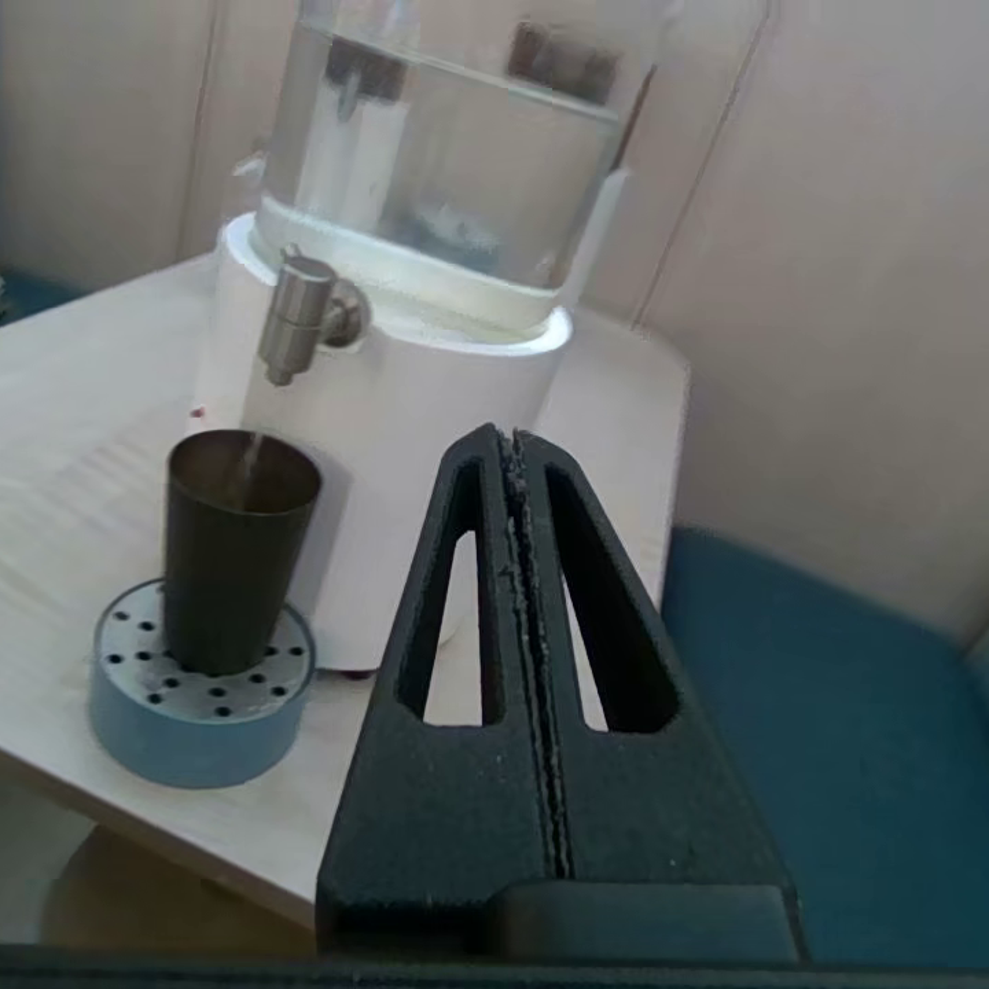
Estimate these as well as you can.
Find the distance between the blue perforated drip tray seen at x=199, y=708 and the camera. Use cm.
The depth is 45.0 cm.
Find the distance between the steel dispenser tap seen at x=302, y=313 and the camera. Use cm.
The depth is 39.6 cm.
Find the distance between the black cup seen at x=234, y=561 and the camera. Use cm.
The depth is 42.9 cm.
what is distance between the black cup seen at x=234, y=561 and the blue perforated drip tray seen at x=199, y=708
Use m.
Roughly 0.082 m.
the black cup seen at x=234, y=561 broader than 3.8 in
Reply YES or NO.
NO
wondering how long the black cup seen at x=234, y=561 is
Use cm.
It measures roughly 13.1 cm.
